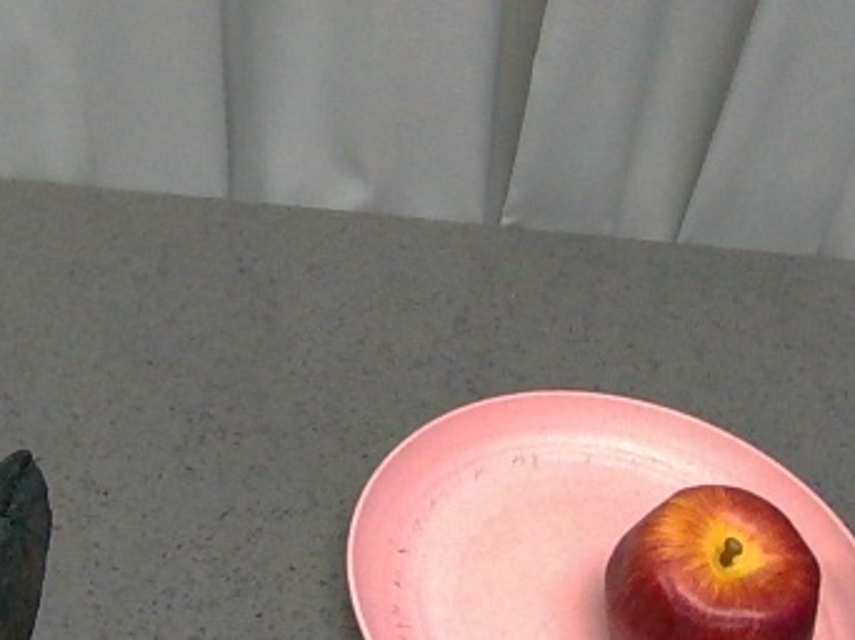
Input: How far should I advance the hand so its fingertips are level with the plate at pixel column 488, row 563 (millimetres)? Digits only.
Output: 255
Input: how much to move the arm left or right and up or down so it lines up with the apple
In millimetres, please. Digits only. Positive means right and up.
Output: 118, -206
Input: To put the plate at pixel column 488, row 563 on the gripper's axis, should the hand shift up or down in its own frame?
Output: down
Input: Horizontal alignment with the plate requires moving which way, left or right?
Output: right
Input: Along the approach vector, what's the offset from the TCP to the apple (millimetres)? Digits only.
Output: 180
